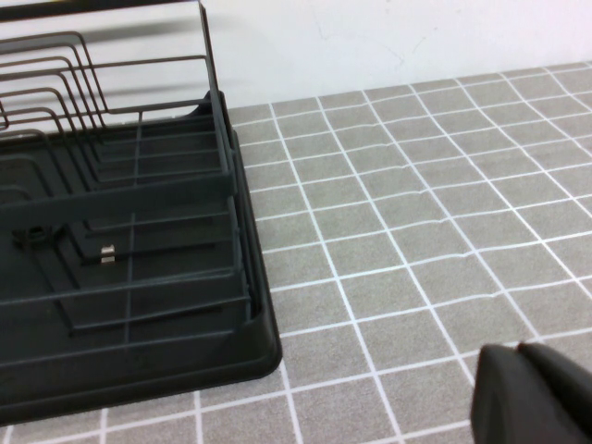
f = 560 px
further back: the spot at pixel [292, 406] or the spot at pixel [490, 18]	the spot at pixel [490, 18]
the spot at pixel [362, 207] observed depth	349 mm
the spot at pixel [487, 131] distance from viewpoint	415 mm
